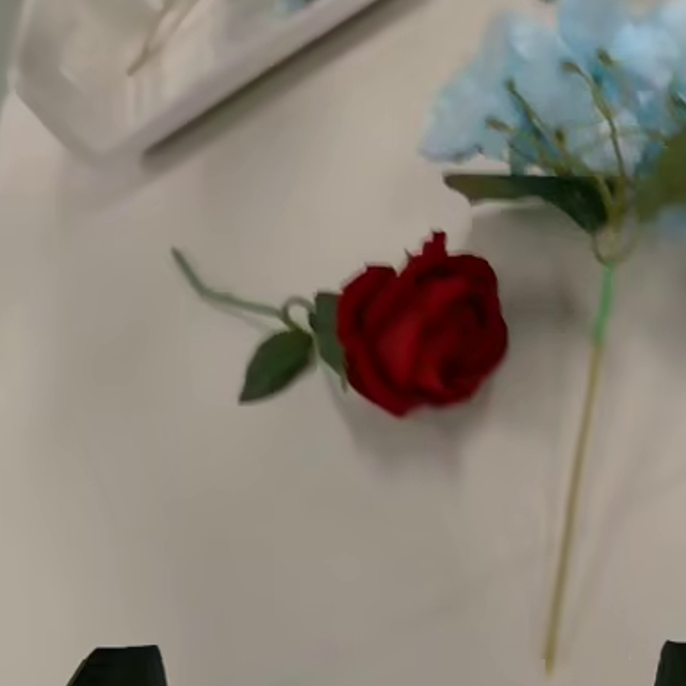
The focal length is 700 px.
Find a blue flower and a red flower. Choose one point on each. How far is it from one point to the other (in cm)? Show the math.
Blue flower: at (579, 86), depth ≈ 30.1 cm
Red flower: at (423, 328), depth ≈ 31.2 cm
Difference in the image plane ≈ 12.4 cm
Depth difference = 31.2 − 30.1 = 1.1 cm
Distance = √(difference in the image plane² + depth difference²) = √(12.4² + 1.1²) = 12.4 cm
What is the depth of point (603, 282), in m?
0.344
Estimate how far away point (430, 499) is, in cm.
32.8
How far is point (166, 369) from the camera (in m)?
0.469
